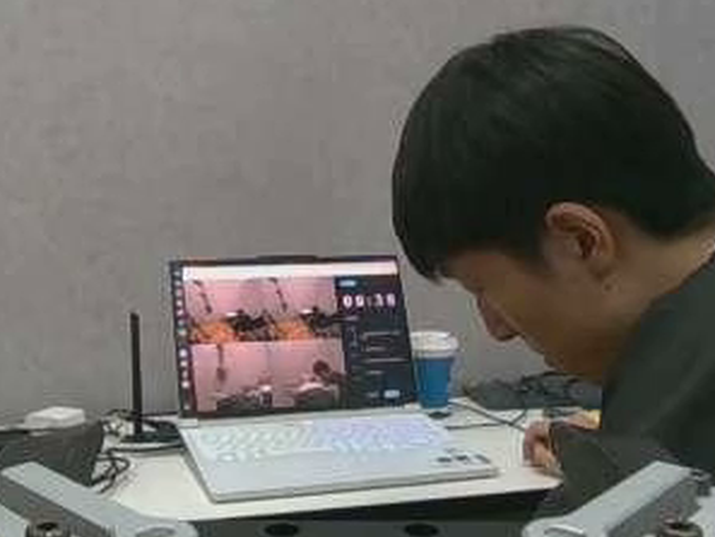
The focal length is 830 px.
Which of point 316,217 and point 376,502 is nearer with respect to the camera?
point 376,502

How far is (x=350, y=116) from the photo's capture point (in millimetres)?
1313

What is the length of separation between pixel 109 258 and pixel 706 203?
0.905m

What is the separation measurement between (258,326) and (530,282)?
65.1 cm

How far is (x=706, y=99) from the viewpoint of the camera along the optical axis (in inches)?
55.39

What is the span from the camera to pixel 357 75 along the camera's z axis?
1311 millimetres

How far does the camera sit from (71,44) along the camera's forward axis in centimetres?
116.3

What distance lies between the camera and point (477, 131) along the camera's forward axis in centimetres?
50.1

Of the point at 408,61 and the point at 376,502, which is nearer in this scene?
the point at 376,502

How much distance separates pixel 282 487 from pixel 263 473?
4.7 cm

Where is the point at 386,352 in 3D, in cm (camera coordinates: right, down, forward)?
(3.8, 11.1, 117.2)

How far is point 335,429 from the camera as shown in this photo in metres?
1.065

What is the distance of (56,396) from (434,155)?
0.880m

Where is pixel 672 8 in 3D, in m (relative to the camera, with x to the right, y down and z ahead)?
(0.551, -0.458, 1.465)

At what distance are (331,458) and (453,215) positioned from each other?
1.766 ft

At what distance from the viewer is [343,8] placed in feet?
4.243

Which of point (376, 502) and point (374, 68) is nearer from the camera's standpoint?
point (376, 502)

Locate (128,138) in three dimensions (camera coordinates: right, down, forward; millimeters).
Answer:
(-338, -194, 1204)

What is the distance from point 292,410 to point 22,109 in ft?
1.874

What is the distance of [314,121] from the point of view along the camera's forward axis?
1294mm

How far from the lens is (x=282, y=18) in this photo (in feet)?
4.143
